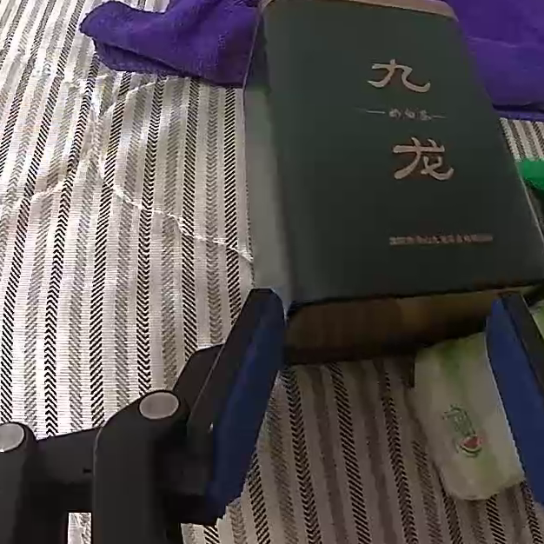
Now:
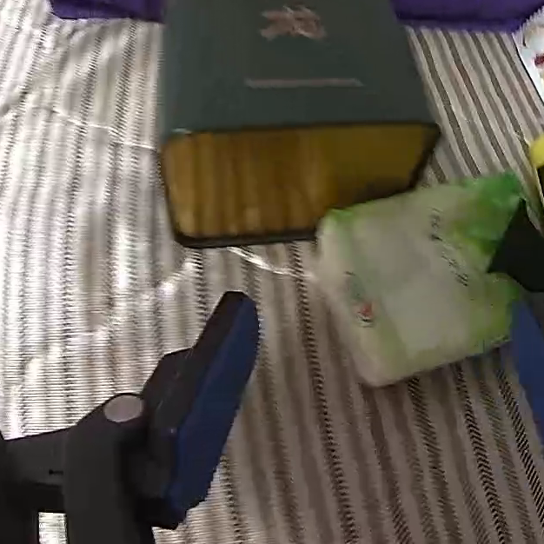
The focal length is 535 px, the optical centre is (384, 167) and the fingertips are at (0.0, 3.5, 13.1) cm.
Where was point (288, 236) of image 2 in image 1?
[375, 352]
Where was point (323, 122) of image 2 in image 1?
[459, 288]
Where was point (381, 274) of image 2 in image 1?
[481, 406]
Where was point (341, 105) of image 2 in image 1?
[475, 265]
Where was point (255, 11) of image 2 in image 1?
[380, 141]
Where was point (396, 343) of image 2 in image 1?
[494, 470]
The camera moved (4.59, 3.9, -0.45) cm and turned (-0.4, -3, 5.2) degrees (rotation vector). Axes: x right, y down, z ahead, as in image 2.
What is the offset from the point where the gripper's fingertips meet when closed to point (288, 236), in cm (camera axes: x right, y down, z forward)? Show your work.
Match in image 1: (375, 352)
Lens distortion: small
Without the rotation = (375, 352) rotated by (0.4, 3, -5.2) degrees = (420, 347)
Disparity in x = 420 - 288 = 132 px
Pixels from centre = 420 - 384 = 36 px
Depth = (focal length × move right - pixels from centre × move ahead) / disparity = (535 × 4.59 - 36 × (-0.45)) / 132 = (2455.65 - (-16.2)) / 132 = 2471.85 / 132 = 18.7 cm
Right of the camera = (x - centre x) × depth / focal length = (288 - 384) × 18.7 / 535 = -3.4 cm
Down from the camera = (y - centre y) × depth / focal length = (236 - 167) × 18.7 / 535 = 2.4 cm
Offset = (right, down, depth) - fingertips = (-3.4, 2.4, 18.7) - (0.0, 3.5, 13.1) = (-3.4, -1.1, 5.6) cm
Is that point where the fingertips would close? no
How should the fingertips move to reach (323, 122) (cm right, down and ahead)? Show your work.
Match in image 1: (459, 288)
Lens distortion: small
Without the rotation = (459, 288) rotated by (0.4, 3, -5.2) degrees = (498, 277)
Disparity in x = 498 - 323 = 175 px
Pixels from centre = 498 - 384 = 114 px
Depth = (focal length × move right - pixels from centre × move ahead) / disparity = (535 × 4.59 - 114 × (-0.45)) / 175 = (2455.65 - (-51.3)) / 175 = 2506.95 / 175 = 14.3 cm
Right of the camera = (x - centre x) × depth / focal length = (323 - 384) × 14.3 / 535 = -1.6 cm
Down from the camera = (y - centre y) × depth / focal length = (122 - 167) × 14.3 / 535 = -1.2 cm
Offset = (right, down, depth) - fingertips = (-1.6, -1.2, 14.3) - (0.0, 3.5, 13.1) = (-1.6, -4.7, 1.2) cm
Is that point where the fingertips would close? no
